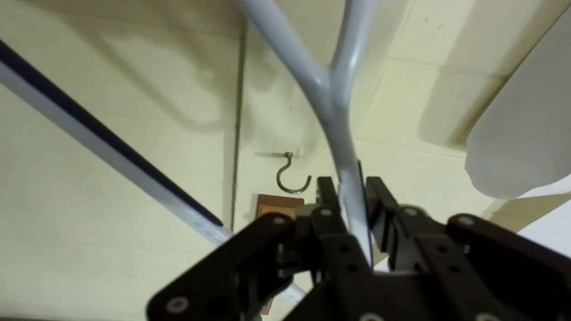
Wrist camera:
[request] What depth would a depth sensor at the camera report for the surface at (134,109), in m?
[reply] 0.268 m, roughly.
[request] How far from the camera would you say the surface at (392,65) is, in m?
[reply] Maybe 0.234 m.
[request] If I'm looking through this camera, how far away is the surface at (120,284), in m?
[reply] About 0.549 m.
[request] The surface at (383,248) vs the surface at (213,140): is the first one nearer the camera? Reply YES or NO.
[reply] YES.
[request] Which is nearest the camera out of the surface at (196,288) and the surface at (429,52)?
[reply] Going with the surface at (196,288).
